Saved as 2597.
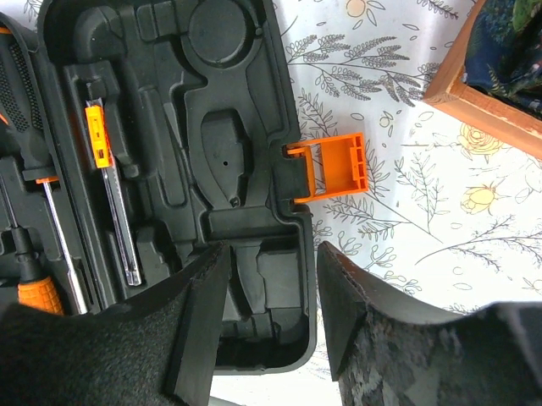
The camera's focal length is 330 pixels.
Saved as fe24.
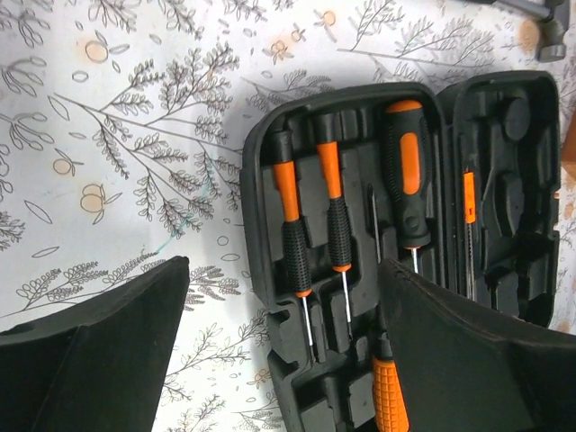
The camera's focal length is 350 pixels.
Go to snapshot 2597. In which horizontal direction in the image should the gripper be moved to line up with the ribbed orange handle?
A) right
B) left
B) left

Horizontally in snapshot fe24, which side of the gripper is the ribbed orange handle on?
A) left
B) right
B) right

